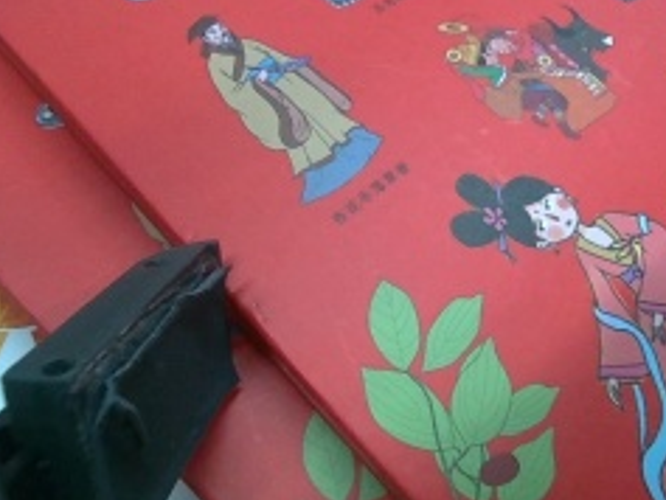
How far away does the top book at pixel column 501, row 96 sit from the point where this was shot? (Unit: cm) A rough figure will do. -> 11 centimeters
How far away from the viewer does point column 518, row 169 sit? (Unit: cm) A rough figure will do. -> 10 centimeters
Is the camera more than 20 centimeters away from point column 608, row 470? Yes or no? -> no
Out of point column 614, row 400 and point column 307, row 21, which one is the farther away? -> point column 307, row 21
Find out if point column 459, row 231 is farther than 6.9 centimeters from the camera
Yes or no? -> yes
Which of the two, point column 186, row 380 or point column 271, row 1, is further from the camera? -> point column 271, row 1
What's the 3D distance the top book at pixel column 501, row 96 to point column 608, row 470? (Unit: cm) A rough figure will do. -> 7 centimeters
